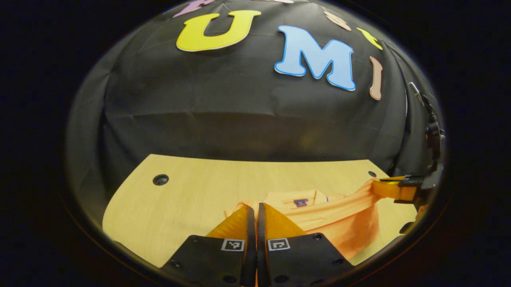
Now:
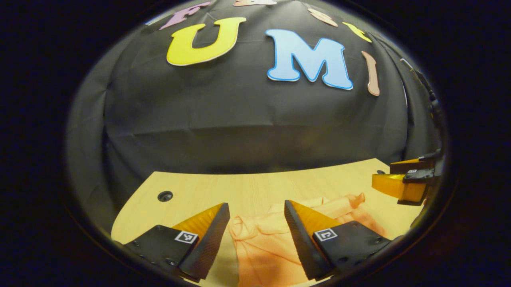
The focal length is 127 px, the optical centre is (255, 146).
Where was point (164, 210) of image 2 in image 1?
[159, 195]
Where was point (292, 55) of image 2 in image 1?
[301, 51]
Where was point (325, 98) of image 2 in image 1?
[327, 96]
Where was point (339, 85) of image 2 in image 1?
[342, 85]
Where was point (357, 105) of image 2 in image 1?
[357, 107]
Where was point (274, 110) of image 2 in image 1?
[276, 102]
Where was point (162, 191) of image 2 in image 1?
[158, 174]
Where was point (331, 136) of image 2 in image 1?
[329, 132]
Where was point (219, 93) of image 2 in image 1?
[225, 81]
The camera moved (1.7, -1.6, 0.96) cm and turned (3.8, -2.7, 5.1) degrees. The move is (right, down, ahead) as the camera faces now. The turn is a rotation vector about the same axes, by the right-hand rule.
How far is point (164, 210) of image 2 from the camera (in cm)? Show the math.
Same point in image 1: (159, 195)
Lens distortion: too large to triangulate
Estimated depth ~ 24.8 cm
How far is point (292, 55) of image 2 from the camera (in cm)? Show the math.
Same point in image 1: (301, 51)
Lens distortion: too large to triangulate
Estimated depth ~ 34.0 cm
